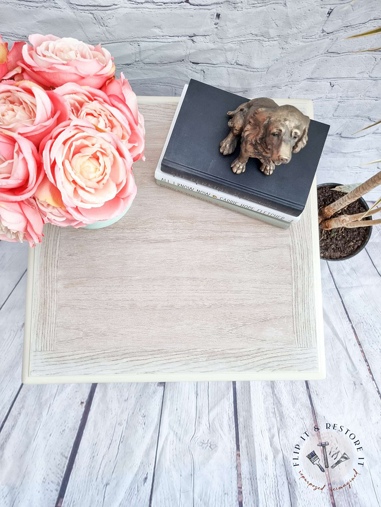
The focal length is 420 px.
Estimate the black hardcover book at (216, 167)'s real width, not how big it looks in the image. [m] 0.145m.
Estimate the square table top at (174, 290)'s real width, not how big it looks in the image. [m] 0.469m.
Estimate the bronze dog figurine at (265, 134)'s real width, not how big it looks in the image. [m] 0.103m.
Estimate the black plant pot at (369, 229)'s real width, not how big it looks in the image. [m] 0.168m.
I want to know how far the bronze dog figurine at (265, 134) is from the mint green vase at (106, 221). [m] 0.274m.
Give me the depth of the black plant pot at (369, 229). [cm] 94.0cm.
